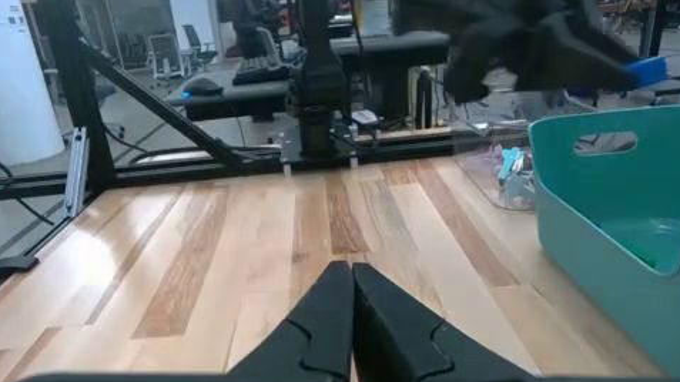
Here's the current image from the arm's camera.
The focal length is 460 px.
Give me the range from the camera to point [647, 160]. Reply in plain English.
Roughly 47.5cm.
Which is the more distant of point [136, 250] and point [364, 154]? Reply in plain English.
Point [364, 154] is the farther one.
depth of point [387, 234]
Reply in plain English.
Maybe 52.0cm.
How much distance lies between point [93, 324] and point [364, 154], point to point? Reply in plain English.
roughly 48.0cm
